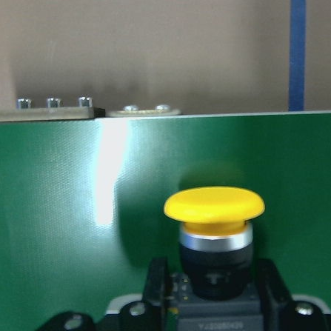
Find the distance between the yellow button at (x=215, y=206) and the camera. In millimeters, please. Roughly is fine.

Roughly 133 millimeters

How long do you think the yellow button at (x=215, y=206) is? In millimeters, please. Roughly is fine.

Roughly 40 millimeters

